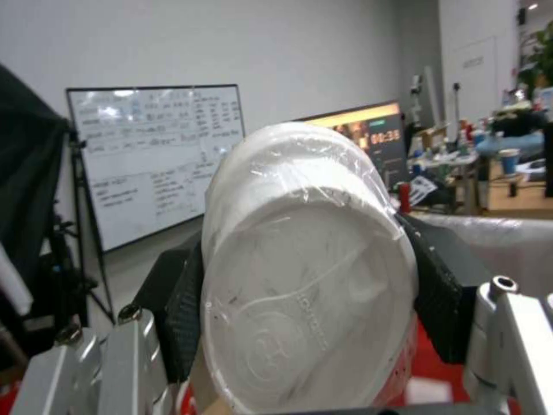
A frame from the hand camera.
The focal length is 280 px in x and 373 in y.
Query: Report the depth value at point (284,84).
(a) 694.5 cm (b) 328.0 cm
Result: (b)
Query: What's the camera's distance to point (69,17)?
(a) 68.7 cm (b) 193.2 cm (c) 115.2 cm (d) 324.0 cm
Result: (b)
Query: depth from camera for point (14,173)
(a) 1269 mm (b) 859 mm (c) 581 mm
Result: (b)
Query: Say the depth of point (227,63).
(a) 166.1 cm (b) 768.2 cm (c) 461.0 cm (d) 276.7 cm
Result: (d)
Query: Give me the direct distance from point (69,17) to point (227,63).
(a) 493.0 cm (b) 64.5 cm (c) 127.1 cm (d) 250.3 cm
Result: (c)
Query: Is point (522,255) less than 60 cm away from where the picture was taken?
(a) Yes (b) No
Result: (a)
